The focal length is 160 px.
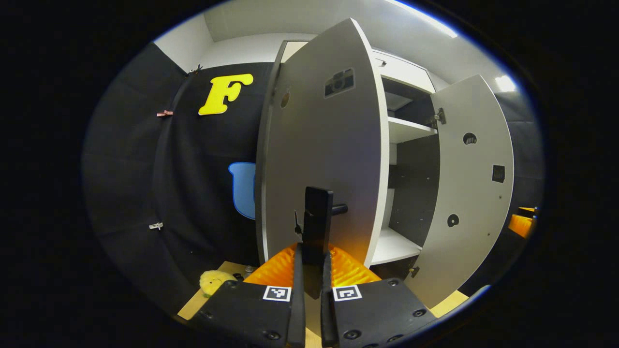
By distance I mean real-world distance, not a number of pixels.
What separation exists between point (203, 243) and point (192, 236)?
78 millimetres

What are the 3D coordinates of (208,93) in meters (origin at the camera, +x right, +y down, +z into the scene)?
(-0.488, -0.467, 0.530)

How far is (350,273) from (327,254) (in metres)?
0.029

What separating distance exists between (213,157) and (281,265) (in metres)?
0.629

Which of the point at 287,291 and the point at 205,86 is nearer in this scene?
the point at 287,291

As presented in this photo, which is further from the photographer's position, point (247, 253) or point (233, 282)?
point (247, 253)

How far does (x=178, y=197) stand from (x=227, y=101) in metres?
0.576

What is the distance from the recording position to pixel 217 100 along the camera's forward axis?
54.1 cm

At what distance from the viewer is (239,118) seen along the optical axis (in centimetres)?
56.2

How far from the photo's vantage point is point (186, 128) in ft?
1.750

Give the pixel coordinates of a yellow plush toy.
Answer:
(213,282)

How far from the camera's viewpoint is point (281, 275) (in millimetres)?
84

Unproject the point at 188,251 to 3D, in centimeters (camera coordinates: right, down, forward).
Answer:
(-67.2, 46.9, 57.6)

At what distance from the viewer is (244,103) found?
558mm

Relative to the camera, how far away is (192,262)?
0.582m

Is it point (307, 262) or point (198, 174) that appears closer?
point (307, 262)

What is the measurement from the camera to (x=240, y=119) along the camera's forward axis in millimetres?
563

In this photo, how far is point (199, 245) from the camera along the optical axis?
1.921 feet
